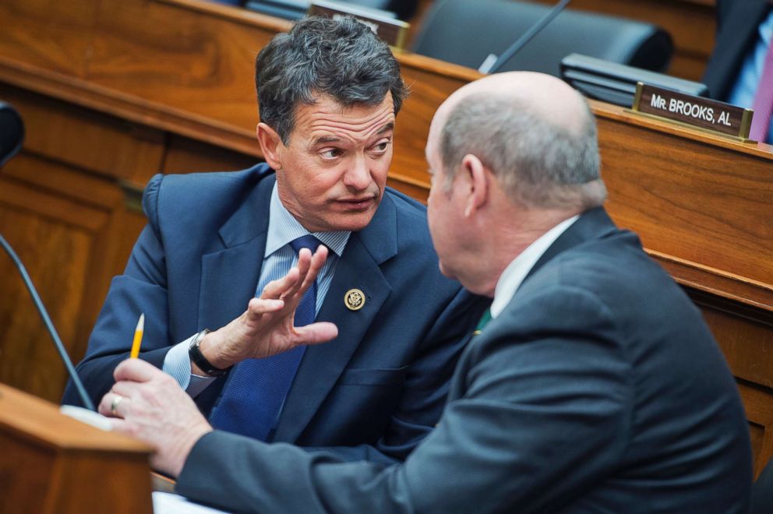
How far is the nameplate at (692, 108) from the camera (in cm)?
533.6
